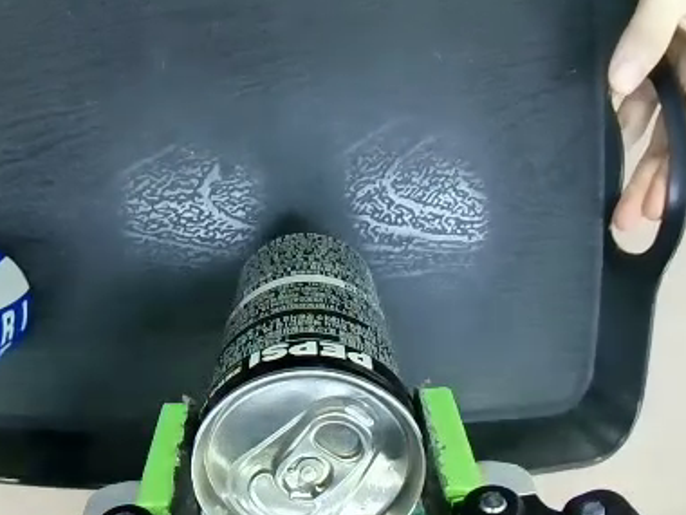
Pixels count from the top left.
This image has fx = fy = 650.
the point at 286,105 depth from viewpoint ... 27 cm
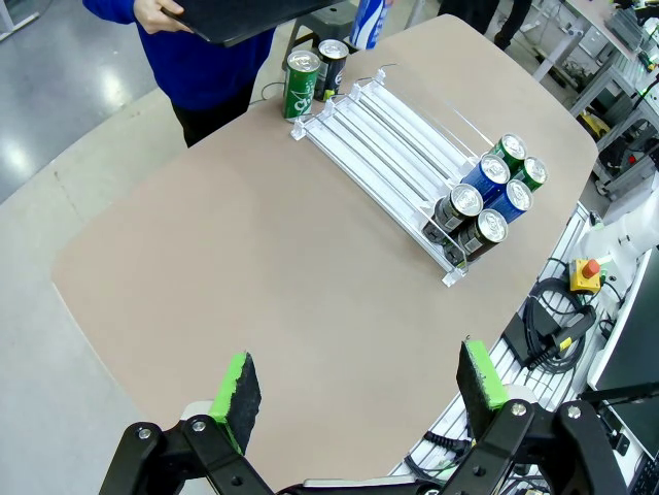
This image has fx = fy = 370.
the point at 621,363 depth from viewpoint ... 70 cm
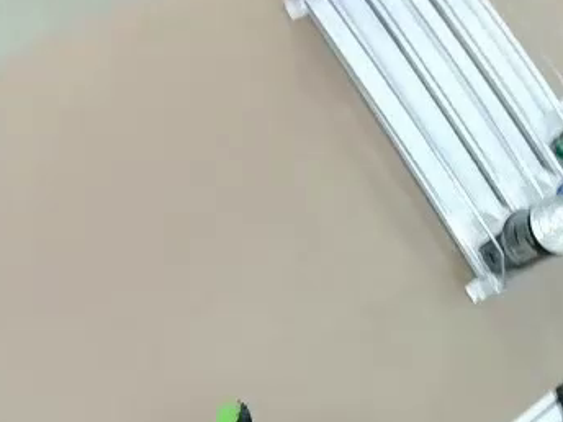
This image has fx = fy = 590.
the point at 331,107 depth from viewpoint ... 62 cm
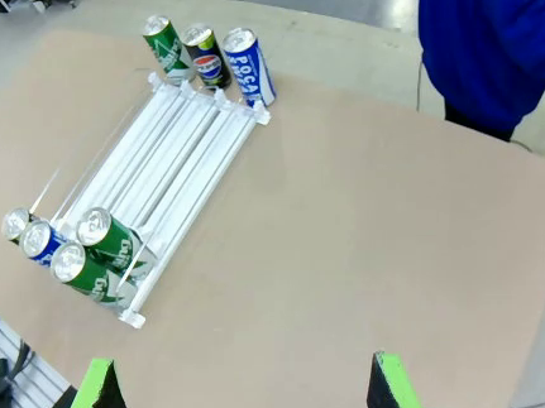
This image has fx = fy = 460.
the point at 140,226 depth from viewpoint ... 69 cm
